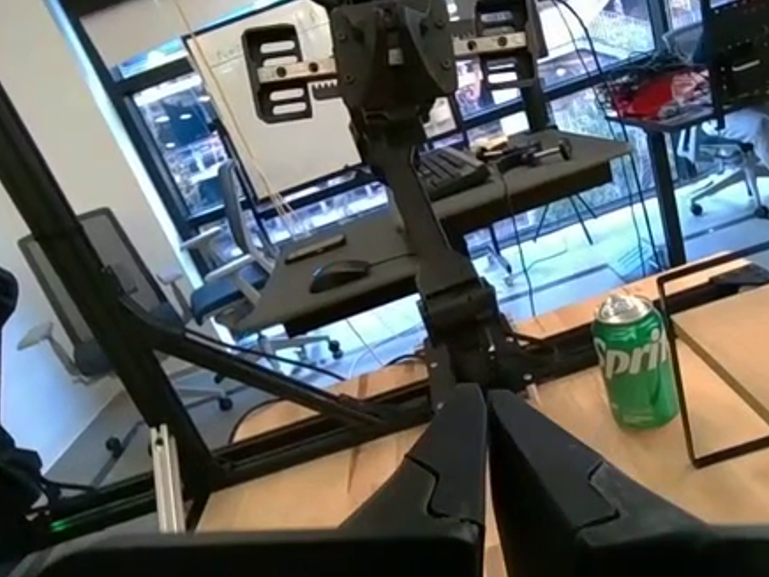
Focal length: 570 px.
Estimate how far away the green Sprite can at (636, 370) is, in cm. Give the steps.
True size ~ 13.0 cm
Opposite edges: (619, 295), (650, 427)
Size in pixels = sqrt((650 - 619)**2 + (427 - 295)**2) = 136 px
Distance from the camera = focal length * true size / size in pixels = 570 * 13.0 / 136 = 54.5 cm
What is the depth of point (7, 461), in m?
0.687
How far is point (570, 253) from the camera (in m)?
3.345
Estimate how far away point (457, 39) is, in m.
0.374
